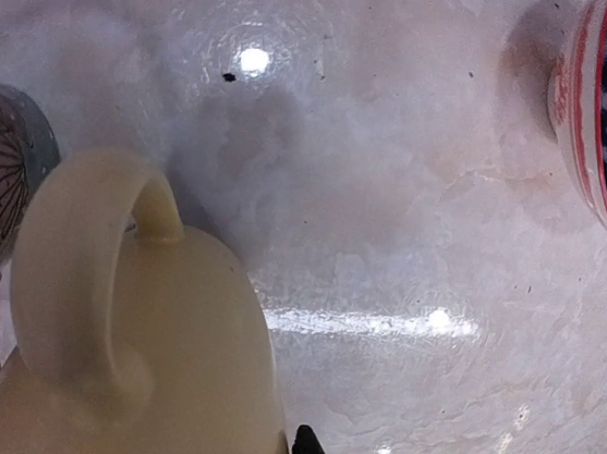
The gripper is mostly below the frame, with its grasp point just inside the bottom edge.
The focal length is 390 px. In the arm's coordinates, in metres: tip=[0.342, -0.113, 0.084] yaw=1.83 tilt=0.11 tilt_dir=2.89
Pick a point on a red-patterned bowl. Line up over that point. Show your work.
Red-patterned bowl: pixel (579, 97)
Where the gripper would land: (260, 305)
Gap right in the picture ≈ 0.102 m
Gap up in the picture ≈ 0.093 m
Picture right, in the arm's axes = (cos(yaw), sin(yaw)) = (cos(1.83), sin(1.83)) = (-0.256, 0.967)
Picture up, in the arm's axes = (-sin(yaw), cos(yaw)) = (-0.967, -0.256)
Move = gap right × picture right + gap up × picture up = 0.102 × (-0.256, 0.967) + 0.093 × (-0.967, -0.256) = (-0.116, 0.075) m
Goal = tip + move = (0.342, -0.113) + (-0.116, 0.075) = (0.226, -0.038) m
Distance to move = √((-0.116)² + 0.075²) = 0.138 m
Lined up to begin with (within 0.02 m)? 0.138 ≥ 0.02, so no
